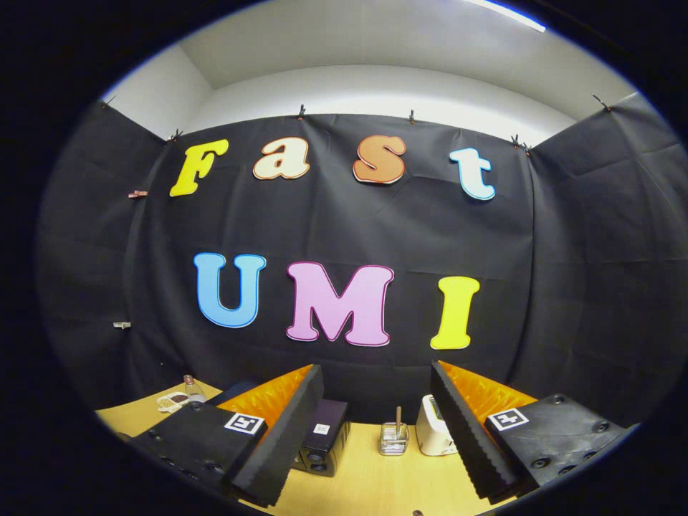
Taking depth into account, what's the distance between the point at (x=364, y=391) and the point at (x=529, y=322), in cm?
Somewhere around 71.5 centimetres.
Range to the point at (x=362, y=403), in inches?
That's 27.3 inches.
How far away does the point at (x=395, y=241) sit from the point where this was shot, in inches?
29.4 inches from the camera.
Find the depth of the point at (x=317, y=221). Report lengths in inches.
It's roughly 30.8 inches from the lens.
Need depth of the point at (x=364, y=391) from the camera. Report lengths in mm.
The camera is 698 millimetres from the point at (x=364, y=391).
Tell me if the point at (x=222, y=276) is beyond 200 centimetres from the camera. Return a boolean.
false
